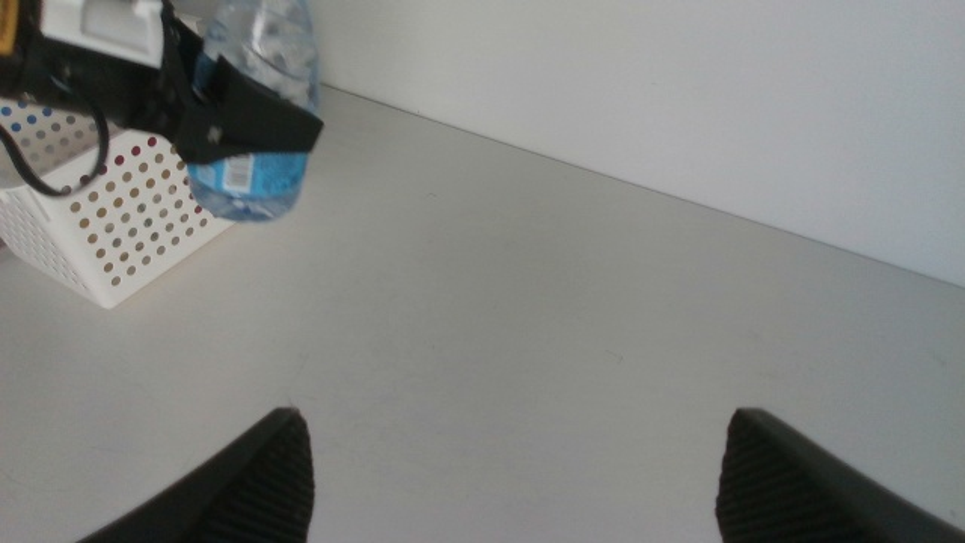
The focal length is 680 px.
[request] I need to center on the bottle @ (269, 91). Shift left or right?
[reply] left
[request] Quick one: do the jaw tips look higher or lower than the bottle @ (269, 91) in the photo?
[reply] lower
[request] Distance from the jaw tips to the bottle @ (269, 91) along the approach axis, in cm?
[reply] 26.4 centimeters
